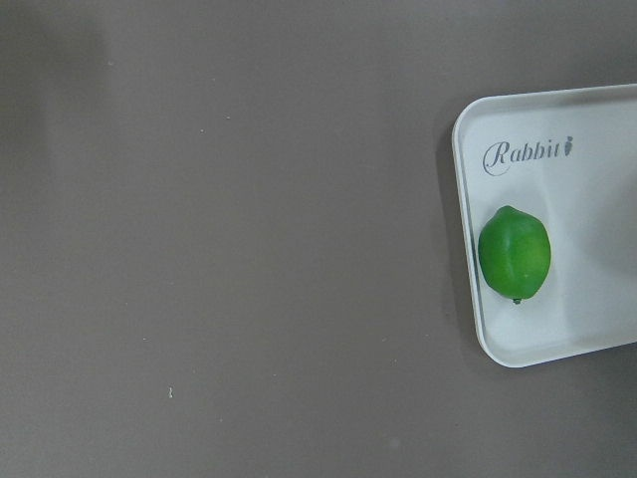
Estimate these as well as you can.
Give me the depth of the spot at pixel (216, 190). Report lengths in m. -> 0.346 m
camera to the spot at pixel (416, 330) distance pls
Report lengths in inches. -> 14.7 in
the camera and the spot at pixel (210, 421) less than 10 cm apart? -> no
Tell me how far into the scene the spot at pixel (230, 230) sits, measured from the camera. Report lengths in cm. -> 34.7 cm
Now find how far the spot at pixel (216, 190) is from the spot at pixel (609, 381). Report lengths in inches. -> 14.8 in
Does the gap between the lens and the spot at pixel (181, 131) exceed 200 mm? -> yes
